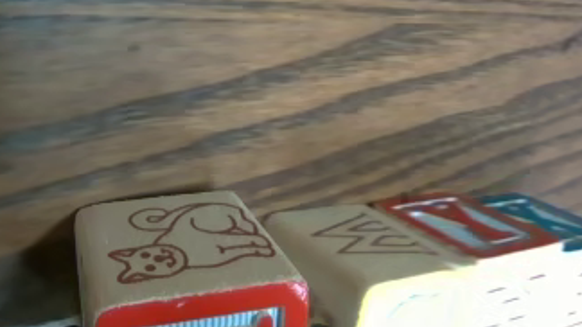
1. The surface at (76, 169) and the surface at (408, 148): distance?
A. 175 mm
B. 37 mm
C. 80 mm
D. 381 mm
C.
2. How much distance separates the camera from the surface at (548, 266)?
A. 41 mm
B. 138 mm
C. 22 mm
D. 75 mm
B.
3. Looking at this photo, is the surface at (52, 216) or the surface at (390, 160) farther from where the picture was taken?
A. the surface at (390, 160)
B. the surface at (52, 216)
A.
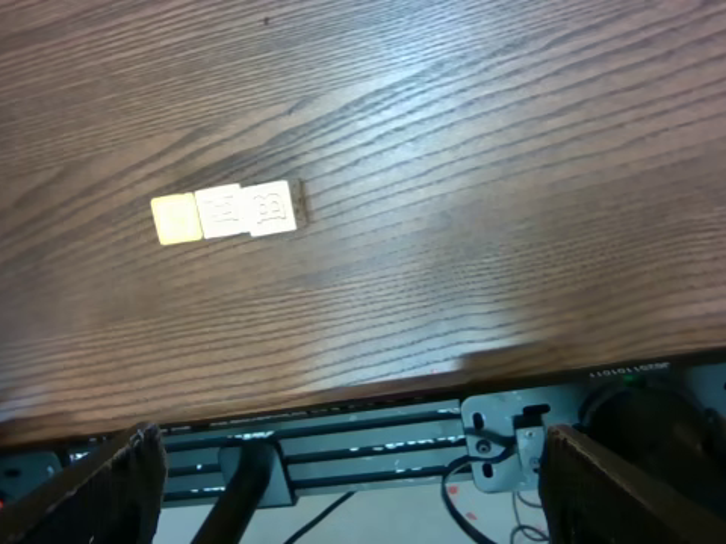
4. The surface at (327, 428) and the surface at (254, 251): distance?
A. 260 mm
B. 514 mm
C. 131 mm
C.
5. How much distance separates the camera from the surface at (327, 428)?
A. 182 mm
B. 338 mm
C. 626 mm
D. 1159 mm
B.
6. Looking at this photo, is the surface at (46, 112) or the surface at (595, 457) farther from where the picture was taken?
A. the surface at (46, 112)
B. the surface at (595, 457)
A.
